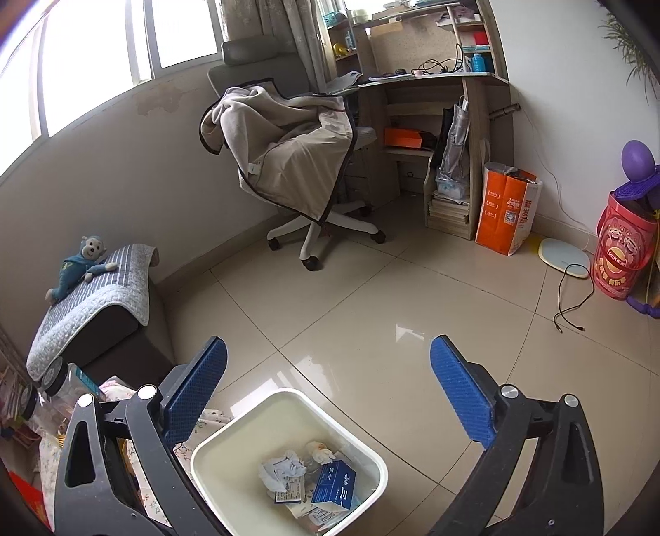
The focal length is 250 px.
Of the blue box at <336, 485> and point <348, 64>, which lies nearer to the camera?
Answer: the blue box at <336, 485>
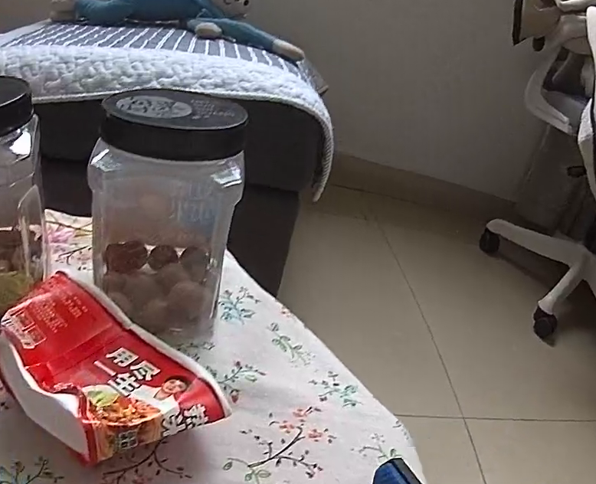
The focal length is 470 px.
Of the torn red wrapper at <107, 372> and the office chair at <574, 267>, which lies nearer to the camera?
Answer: the torn red wrapper
